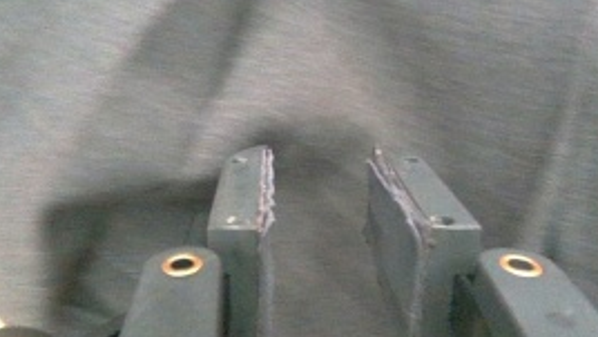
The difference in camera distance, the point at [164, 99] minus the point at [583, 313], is 0.084 m.
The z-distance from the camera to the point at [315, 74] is 0.151 m.
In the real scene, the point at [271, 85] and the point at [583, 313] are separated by 0.106 m, point to point.
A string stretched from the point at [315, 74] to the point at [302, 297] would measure 0.067 m.
